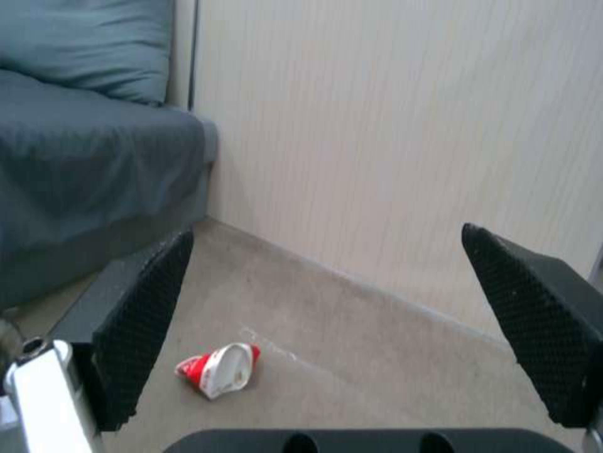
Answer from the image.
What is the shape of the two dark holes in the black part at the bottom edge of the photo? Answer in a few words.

Round

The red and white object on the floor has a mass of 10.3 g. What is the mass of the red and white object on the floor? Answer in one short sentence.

The red and white object has a mass of 10.3 g.

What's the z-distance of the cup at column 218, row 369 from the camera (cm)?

55.7

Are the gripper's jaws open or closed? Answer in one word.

Open

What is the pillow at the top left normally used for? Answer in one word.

Sleeping

